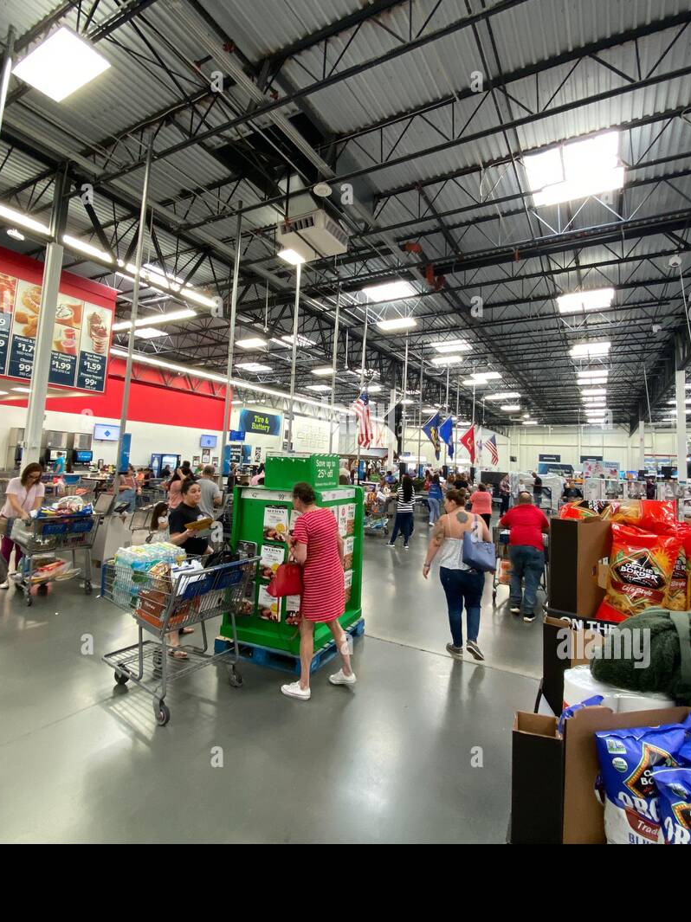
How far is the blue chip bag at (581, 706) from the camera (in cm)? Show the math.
Endpoints: (557, 731), (604, 696)
True size ≈ 20.8 cm
Apparent size = √((604 - 557)² + (731 - 696)²) = 59 px
Focal length ≈ 430 px
Depth = focal length · true size / apparent size = 430 · 20.8 / 59 = 151.6 cm
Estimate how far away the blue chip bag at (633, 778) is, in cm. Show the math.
Endpoints: (640, 728), (640, 844)
True size ≈ 33.7 cm
Apparent size = 844 - 728 = 116 px
Depth = focal length · true size / apparent size = 430 · 33.7 / 116 = 124.9 cm
